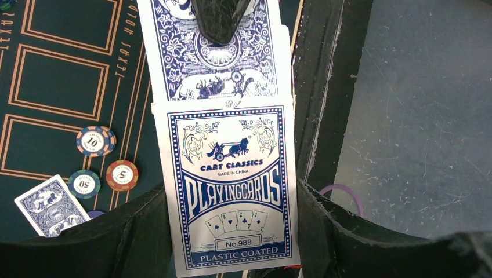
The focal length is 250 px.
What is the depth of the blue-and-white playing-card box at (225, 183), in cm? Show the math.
Real span: about 6.2 cm
Opposite edges: (166, 190), (295, 176)
Apparent span = sqrt((295 - 166)^2 + (190 - 176)^2) = 130 px
Depth = focal length * real span / apparent span = 250 * 6.2 / 130 = 11.9 cm
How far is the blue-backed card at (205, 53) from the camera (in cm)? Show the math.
Real span: about 6.2 cm
Opposite edges: (147, 53), (285, 53)
Apparent span = 285 - 147 = 138 px
Depth = focal length * real span / apparent span = 250 * 6.2 / 138 = 11.2 cm
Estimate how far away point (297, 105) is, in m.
0.39
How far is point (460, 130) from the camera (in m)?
0.45
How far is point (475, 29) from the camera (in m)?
0.44
